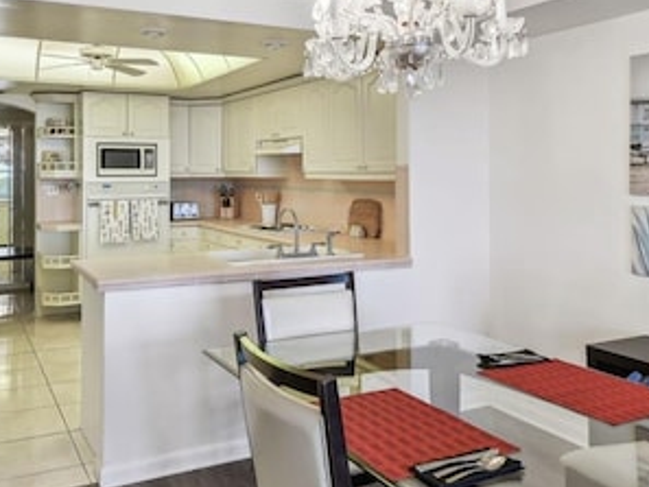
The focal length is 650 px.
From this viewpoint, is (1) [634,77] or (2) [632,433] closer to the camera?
(2) [632,433]

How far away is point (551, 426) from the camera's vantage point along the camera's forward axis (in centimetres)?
197

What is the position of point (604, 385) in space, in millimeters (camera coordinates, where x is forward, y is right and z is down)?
(2257, 894, 442)

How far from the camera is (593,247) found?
137 inches

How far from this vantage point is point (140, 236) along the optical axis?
6238mm

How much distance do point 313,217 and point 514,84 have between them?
2.52 metres

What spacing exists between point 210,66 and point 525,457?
436 cm

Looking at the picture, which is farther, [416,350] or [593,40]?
[593,40]

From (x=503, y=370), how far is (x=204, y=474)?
1679mm

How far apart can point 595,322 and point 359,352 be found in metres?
1.51

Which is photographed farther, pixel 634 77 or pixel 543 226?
pixel 543 226

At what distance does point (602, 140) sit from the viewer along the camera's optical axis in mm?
3359

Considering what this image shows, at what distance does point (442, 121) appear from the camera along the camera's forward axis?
12.9 ft

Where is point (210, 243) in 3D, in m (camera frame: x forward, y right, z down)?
(6.56, -1.15, -0.02)

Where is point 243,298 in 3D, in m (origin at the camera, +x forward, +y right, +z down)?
(3.43, -0.43, 0.27)

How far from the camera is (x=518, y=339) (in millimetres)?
3995

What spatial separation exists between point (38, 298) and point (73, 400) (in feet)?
8.25

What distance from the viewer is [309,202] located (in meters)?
6.01

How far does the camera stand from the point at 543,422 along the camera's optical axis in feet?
6.53

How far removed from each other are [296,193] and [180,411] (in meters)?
3.23

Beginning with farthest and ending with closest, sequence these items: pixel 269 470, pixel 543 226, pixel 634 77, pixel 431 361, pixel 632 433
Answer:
pixel 543 226, pixel 634 77, pixel 431 361, pixel 632 433, pixel 269 470

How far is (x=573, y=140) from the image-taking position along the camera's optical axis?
351cm

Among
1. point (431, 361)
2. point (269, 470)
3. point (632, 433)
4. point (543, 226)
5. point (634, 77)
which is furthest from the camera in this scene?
point (543, 226)
